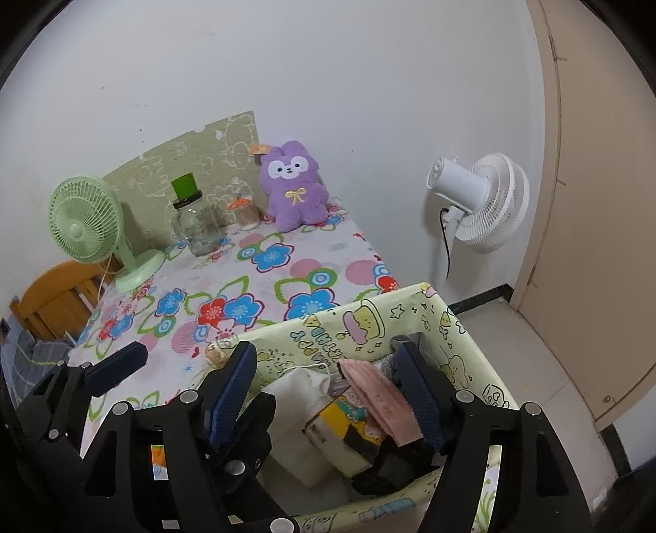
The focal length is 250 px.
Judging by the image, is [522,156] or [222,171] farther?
[522,156]

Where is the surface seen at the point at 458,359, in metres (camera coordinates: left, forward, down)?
(-0.098, 0.162, 0.058)

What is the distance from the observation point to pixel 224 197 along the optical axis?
0.614 meters

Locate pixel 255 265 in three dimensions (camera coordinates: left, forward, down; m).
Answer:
(0.133, 0.463, -0.029)

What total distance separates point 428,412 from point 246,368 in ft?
0.244

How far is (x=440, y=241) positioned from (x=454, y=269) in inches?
7.81

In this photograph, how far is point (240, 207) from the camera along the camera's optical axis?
55.6 centimetres

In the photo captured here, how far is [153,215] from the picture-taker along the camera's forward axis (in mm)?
584

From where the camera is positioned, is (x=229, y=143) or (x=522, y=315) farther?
(x=522, y=315)

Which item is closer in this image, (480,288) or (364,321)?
(364,321)

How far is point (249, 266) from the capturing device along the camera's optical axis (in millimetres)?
463

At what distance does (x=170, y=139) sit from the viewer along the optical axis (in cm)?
48.2

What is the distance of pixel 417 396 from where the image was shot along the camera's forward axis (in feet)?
0.275

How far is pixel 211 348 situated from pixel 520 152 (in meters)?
1.125

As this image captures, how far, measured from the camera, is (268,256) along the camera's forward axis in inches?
18.93

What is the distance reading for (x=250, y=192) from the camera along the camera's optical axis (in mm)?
625

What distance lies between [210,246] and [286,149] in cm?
29.4
